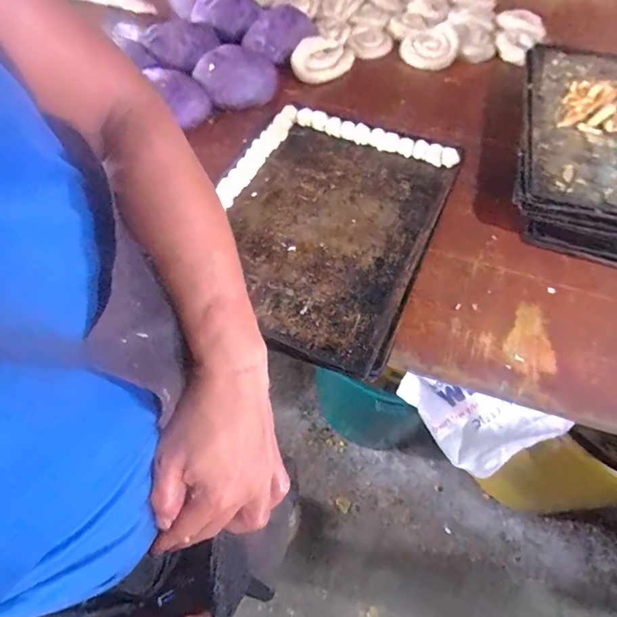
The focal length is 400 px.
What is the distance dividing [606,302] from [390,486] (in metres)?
0.824

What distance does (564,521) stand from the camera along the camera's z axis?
110.7 centimetres

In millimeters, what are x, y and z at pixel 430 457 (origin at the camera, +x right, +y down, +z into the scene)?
(358, 437, 1180)

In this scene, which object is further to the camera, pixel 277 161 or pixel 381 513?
pixel 381 513

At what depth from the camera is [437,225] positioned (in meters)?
0.577

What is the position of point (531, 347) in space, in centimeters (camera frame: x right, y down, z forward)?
(28.4, 5.0, 51.4)

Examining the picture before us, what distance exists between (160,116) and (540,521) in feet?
4.292

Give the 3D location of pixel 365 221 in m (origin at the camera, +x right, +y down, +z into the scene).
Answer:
(0.085, -0.129, 0.599)

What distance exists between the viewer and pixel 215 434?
269 millimetres

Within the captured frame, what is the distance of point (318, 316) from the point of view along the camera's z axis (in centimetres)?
50.3

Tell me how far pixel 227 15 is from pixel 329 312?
81.6cm

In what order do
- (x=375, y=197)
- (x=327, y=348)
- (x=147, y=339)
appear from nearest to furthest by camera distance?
(x=147, y=339)
(x=327, y=348)
(x=375, y=197)

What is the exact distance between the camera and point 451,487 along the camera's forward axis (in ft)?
3.753

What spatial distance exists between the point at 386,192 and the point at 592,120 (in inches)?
14.12

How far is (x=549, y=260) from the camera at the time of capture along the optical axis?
581 mm

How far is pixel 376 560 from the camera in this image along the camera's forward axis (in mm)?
1059

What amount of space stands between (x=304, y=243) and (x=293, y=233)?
0.024 metres

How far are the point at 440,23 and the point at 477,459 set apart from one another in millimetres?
941

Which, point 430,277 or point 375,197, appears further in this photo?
point 375,197

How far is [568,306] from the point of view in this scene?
53.7 centimetres

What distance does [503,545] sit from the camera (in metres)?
1.073

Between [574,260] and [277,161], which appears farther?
[277,161]

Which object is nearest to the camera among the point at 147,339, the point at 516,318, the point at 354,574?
the point at 147,339
